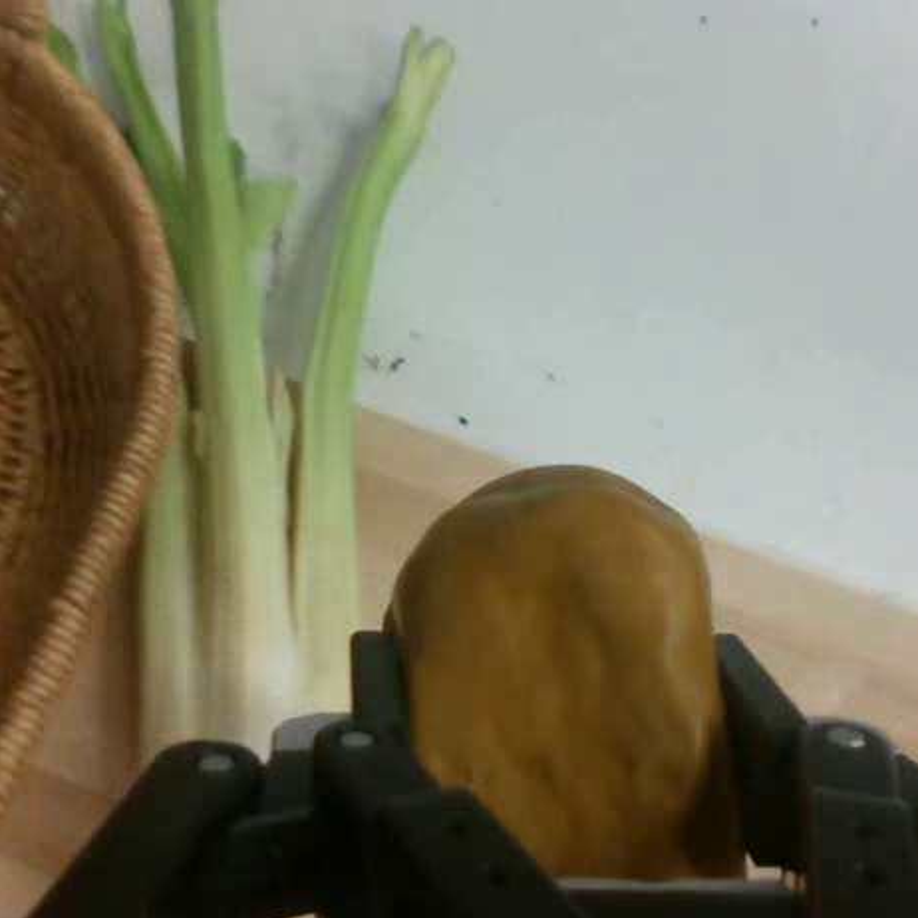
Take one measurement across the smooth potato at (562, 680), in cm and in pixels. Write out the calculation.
Real size ≈ 4.0 cm
Opposite edges: (409, 699), (717, 662)
Size in pixels = √((717 - 409)² + (699 - 662)²) = 310 px
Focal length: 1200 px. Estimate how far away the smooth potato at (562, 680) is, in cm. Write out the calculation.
Distance = focal length · real size / size in pixels = 1200 · 4.0 / 310 = 15.5 cm
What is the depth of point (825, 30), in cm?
46.2
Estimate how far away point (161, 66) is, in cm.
43.0
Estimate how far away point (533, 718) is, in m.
0.15
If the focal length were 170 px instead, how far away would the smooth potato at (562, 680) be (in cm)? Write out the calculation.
Distance = focal length · real size / size in pixels = 170 · 4.0 / 310 = 2.2 cm
